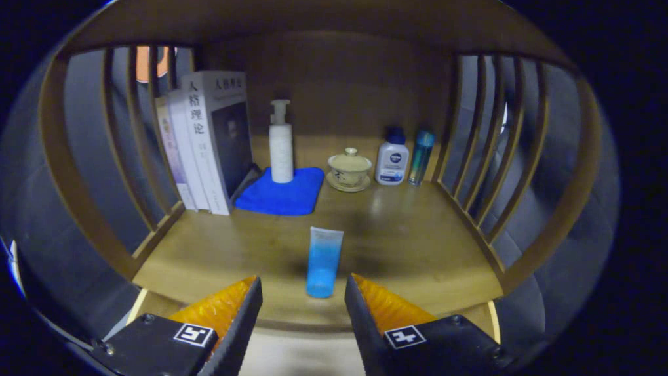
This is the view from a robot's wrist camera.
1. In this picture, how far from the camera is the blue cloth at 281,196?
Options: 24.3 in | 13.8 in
13.8 in
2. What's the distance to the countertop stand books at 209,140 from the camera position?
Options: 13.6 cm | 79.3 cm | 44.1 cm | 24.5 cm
24.5 cm
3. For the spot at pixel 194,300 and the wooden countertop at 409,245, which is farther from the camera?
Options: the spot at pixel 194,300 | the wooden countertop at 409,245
the wooden countertop at 409,245
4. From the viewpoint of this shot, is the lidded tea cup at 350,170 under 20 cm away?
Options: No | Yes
No
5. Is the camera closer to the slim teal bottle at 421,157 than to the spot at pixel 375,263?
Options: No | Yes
No
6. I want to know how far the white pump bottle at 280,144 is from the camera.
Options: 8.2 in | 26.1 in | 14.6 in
14.6 in
